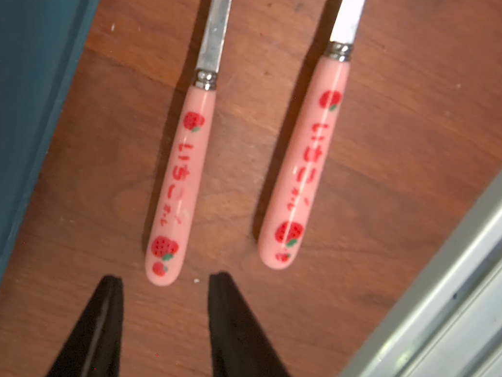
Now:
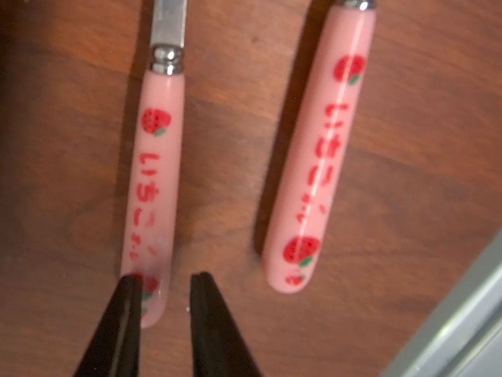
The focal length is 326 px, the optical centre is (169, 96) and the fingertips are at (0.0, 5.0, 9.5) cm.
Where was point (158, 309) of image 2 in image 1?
[176, 268]
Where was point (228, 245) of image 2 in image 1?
[232, 229]
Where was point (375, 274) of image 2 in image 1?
[346, 267]
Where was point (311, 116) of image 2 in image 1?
[302, 130]
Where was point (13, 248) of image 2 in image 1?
[67, 212]
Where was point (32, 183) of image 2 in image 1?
[92, 160]
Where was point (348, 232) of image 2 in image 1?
[326, 228]
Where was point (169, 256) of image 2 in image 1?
[189, 227]
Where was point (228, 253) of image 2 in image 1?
[232, 235]
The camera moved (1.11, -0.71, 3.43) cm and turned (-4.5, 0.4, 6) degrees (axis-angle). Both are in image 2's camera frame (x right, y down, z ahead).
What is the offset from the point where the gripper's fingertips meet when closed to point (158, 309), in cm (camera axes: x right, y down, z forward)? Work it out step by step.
In image 1: (176, 268)
Lens distortion: small
Without the rotation = (176, 268) rotated by (4.5, -0.4, -6) degrees = (189, 235)
Disparity in y = 235 - 309 = -74 px
Pixels from centre = 235 - 96 = 139 px
Depth = (focal length × move down - pixels from centre × move ahead) / disparity = (326 × (-0.71) - 139 × 3.43) / (-74) = (-231.46 - 476.77) / (-74) = -708.23 / (-74) = 9.6 cm
Right of the camera ≈ -0.3 cm
Down from the camera ≈ 5.8 cm
Offset = (right, down, depth) - fingertips = (-0.3, 5.8, 9.6) - (0.0, 5.0, 9.5) = (-0.3, 0.8, 0.1) cm
Is that point where the fingertips would close? yes
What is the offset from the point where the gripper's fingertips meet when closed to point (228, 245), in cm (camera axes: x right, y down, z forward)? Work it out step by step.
In image 1: (232, 229)
Lens distortion: small
Without the rotation = (232, 229) rotated by (4.5, -0.4, -6) degrees = (240, 193)
Disparity in y = 193 - 245 = -52 px
Pixels from centre = 193 - 96 = 97 px
Depth = (focal length × move down - pixels from centre × move ahead) / disparity = (326 × (-0.71) - 97 × 3.43) / (-52) = (-231.46 - 332.71) / (-52) = -564.17 / (-52) = 10.8 cm
Right of the camera ≈ 2.0 cm
Down from the camera ≈ 4.6 cm
Offset = (right, down, depth) - fingertips = (2.0, 4.6, 10.8) - (0.0, 5.0, 9.5) = (2.0, -0.4, 1.3) cm
Is that point where the fingertips would close? maybe
